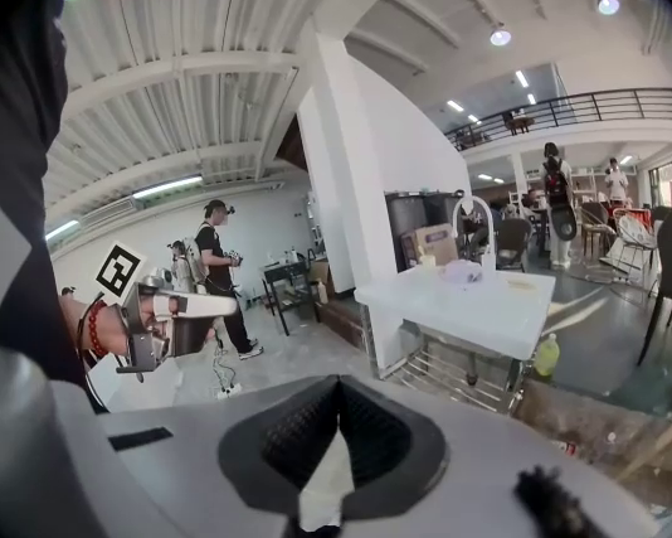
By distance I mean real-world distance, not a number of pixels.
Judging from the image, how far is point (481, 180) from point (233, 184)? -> about 7.52m
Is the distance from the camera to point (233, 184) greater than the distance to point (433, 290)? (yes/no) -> yes
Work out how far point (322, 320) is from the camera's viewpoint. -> about 2.36m
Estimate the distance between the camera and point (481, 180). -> about 5.30m
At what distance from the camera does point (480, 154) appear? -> about 4.67m
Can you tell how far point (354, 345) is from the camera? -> about 1.76m
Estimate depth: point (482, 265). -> about 0.66m
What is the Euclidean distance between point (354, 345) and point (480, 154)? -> about 6.89m
